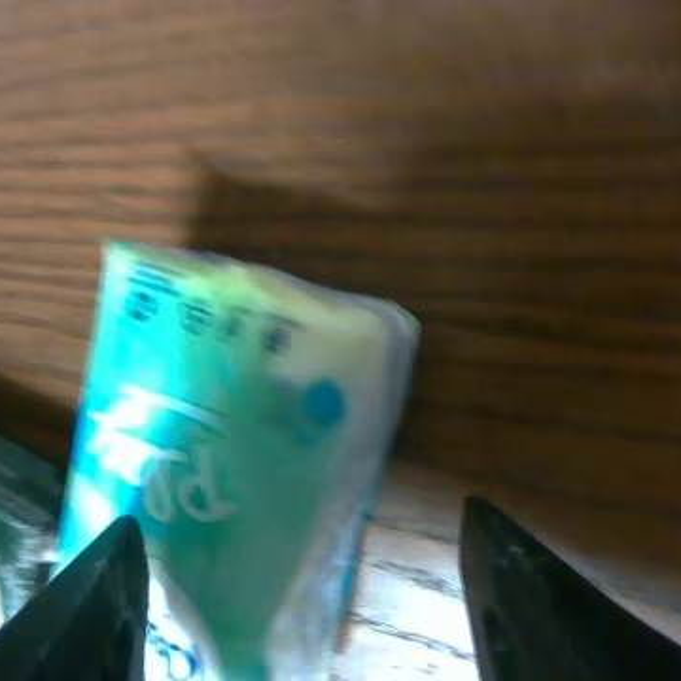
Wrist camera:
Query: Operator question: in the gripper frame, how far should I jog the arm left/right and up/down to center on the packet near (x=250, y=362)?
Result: Left 5 millimetres; up 31 millimetres.
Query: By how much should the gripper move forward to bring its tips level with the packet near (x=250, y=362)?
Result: 7 millimetres.
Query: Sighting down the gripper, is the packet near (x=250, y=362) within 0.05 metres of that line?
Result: Yes.
